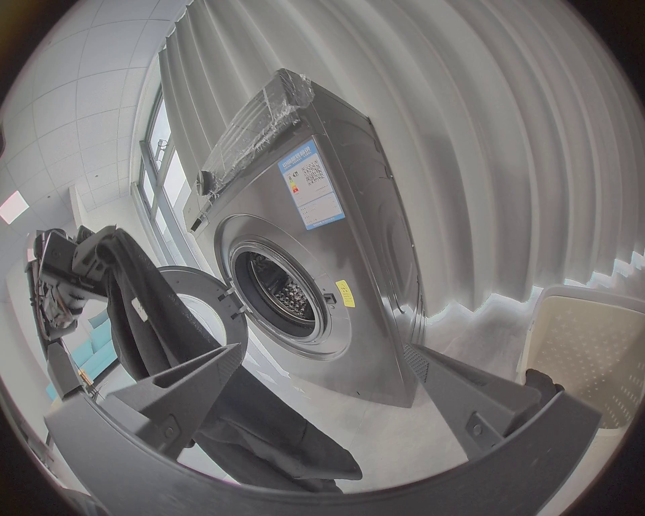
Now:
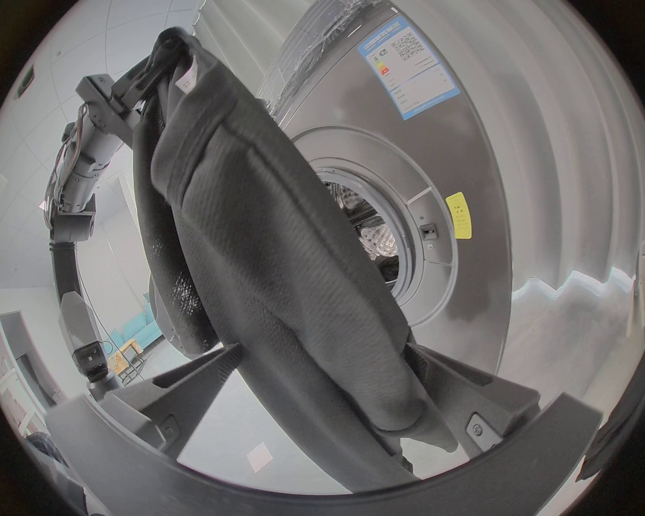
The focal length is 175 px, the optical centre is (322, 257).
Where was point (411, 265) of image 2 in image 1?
[322, 317]
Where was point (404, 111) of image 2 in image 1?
[307, 224]
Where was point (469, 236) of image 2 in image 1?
[353, 305]
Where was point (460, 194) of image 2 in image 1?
[343, 281]
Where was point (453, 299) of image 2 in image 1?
[354, 340]
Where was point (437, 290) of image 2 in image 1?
[343, 333]
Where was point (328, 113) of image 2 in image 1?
[256, 207]
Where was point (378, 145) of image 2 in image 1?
[291, 240]
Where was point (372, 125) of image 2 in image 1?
[286, 227]
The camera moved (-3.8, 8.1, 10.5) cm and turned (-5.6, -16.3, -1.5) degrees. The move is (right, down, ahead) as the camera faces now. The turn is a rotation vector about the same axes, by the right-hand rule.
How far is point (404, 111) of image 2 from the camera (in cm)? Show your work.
In image 1: (307, 224)
Lens distortion: too large to triangulate
Depth ≈ 14.1 cm
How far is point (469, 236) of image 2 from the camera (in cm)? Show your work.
In image 1: (353, 305)
Lens distortion: too large to triangulate
Depth ≈ 16.4 cm
